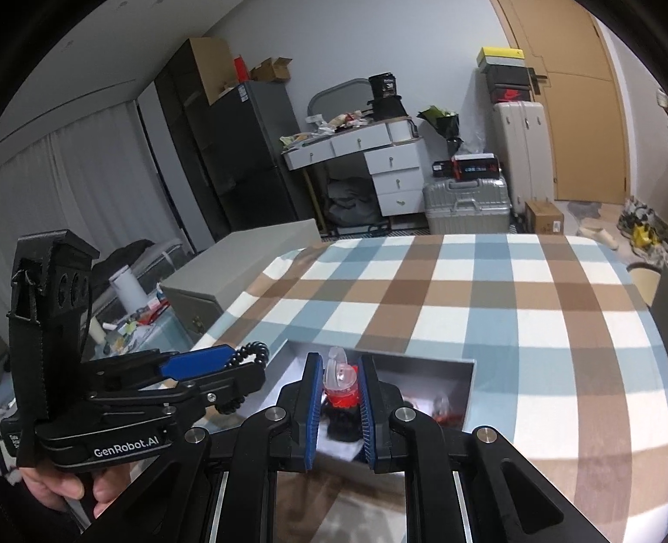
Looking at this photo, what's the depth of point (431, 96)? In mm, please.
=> 1540 millimetres
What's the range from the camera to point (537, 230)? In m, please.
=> 1.037 metres
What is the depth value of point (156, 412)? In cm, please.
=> 8.4 centimetres
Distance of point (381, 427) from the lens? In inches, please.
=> 2.8 inches
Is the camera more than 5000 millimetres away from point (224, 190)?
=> no
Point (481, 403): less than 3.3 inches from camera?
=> no
